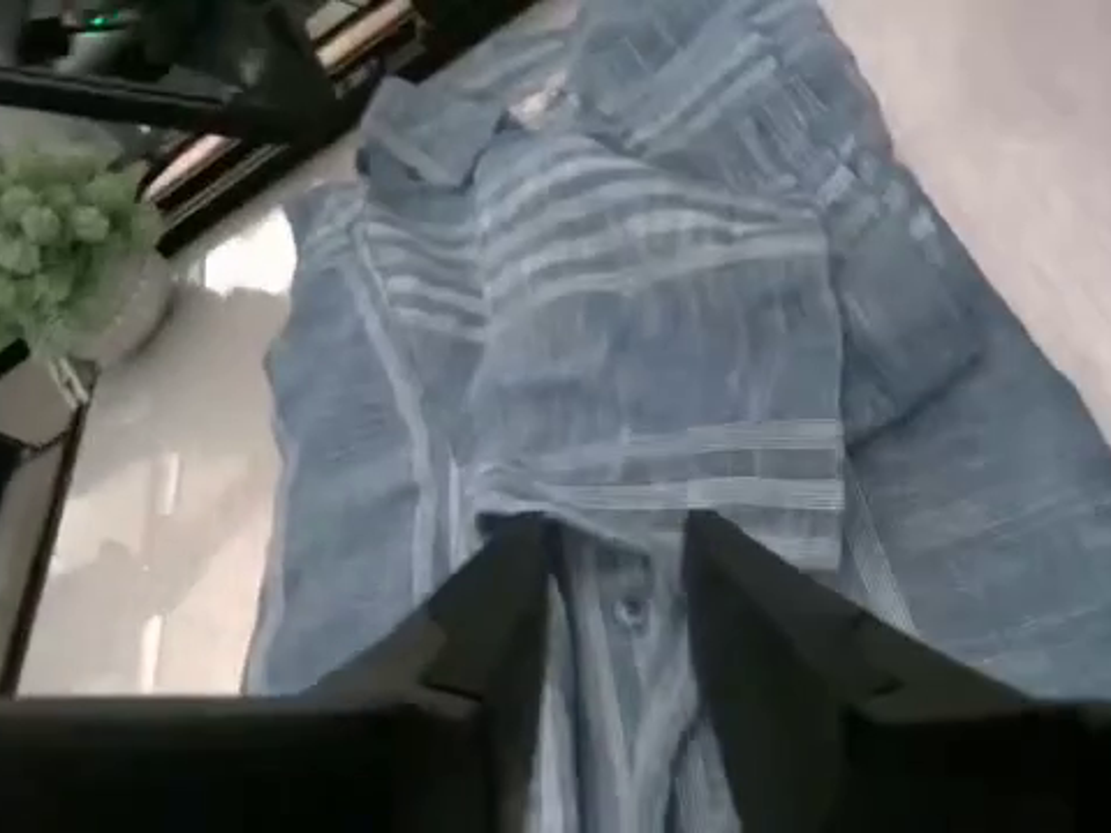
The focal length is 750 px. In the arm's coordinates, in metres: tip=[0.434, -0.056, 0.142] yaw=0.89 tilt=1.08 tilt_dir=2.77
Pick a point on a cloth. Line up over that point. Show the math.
Cloth: at (649, 313)
Going straight down, the gripper lands at: (820, 739)
Error right in the image ≈ -0.030 m
Error up in the image ≈ 0.158 m
Image right, in the arm's axes = (cos(yaw), sin(yaw)) = (cos(0.89), sin(0.89)) = (0.629, 0.777)
Image up, in the arm's axes = (-sin(yaw), cos(yaw)) = (-0.777, 0.629)
Move = error right × image right + error up × image up = -0.030 × (0.629, 0.777) + 0.158 × (-0.777, 0.629) = (-0.142, 0.076) m
Goal = tip + move = (0.434, -0.056) + (-0.142, 0.076) = (0.292, 0.020) m
Length of the move = √((-0.142)² + 0.076²) = 0.161 m
Lined up before the move (within 0.02 m)? 0.161 ≥ 0.02, so no
